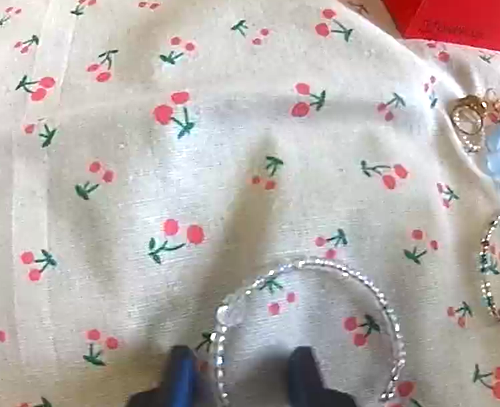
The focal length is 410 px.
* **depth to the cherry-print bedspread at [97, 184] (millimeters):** 128
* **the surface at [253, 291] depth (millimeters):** 122
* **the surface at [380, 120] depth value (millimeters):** 152
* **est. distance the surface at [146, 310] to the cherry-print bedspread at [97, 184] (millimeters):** 44
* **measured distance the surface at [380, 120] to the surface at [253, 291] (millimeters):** 83
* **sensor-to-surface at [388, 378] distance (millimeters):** 118
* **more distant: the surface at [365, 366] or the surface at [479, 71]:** surface at [479, 71]
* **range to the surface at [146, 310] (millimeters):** 118
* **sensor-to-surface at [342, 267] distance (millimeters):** 128
